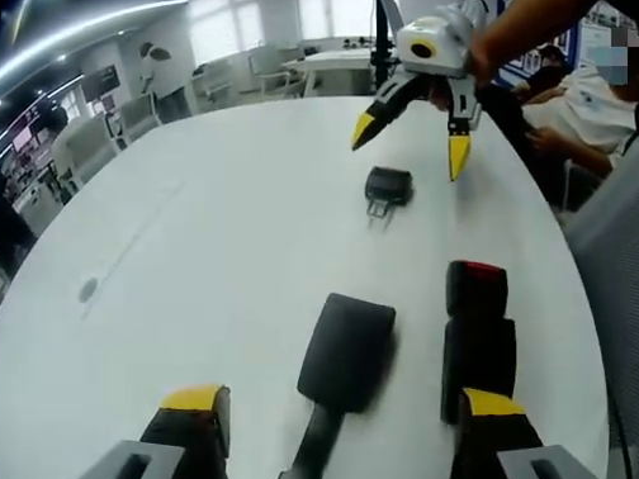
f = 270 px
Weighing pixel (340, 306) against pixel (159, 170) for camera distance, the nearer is pixel (340, 306).
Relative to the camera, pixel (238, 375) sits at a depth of 0.18 metres.
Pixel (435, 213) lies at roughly 0.28 metres from the camera.
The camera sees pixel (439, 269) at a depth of 0.22 metres.
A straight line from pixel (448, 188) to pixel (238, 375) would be 0.31 metres long.
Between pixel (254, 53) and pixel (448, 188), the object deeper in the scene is pixel (254, 53).
